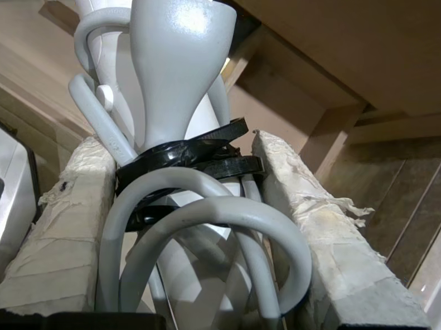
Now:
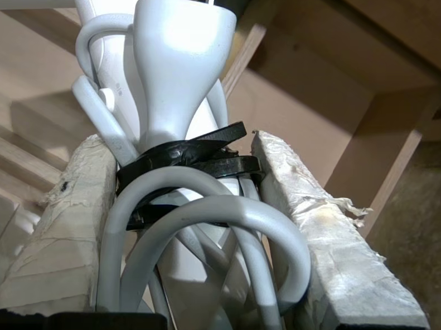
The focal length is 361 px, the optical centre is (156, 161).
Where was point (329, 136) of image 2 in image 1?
[295, 137]
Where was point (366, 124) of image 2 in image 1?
[317, 129]
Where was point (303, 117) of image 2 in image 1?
[274, 122]
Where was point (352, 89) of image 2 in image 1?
[310, 105]
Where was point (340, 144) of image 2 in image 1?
[301, 142]
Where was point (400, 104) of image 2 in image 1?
[338, 115]
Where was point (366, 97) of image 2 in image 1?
[319, 111]
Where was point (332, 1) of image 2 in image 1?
[290, 47]
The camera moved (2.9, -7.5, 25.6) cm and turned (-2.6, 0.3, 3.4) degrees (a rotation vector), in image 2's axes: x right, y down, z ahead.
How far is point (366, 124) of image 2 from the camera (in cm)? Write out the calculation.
In image 1: (317, 129)
Lens distortion: small
Without the rotation = (317, 129) rotated by (2.6, -0.3, -3.4) degrees = (313, 103)
Shift in x = 313 - 366 = -53 px
Pixels from centre = 313 - 156 = 157 px
Depth = (focal length * move right - pixels from centre * move ahead) / shift = (361 * 2.9 - 157 * 25.6) / (-53) = (1046.9 - 4019.2) / (-53) = -2972.3 / (-53) = 56.1 cm
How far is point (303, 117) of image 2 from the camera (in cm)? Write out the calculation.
In image 1: (274, 122)
Lens distortion: small
Without the rotation = (274, 122) rotated by (2.6, -0.3, -3.4) degrees = (270, 98)
Shift in x = 270 - 303 = -33 px
Pixels from centre = 270 - 156 = 114 px
Depth = (focal length * move right - pixels from centre * move ahead) / shift = (361 * 2.9 - 114 * 25.6) / (-33) = (1046.9 - 2918.4) / (-33) = -1871.5 / (-33) = 56.7 cm
